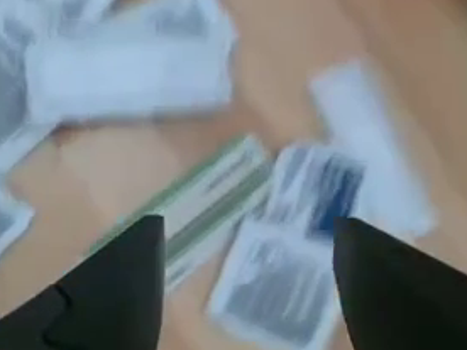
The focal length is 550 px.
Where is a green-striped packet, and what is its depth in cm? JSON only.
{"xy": [222, 190], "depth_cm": 23.3}
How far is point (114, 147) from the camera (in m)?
0.223
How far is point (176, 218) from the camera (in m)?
0.224
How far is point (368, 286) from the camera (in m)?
0.090
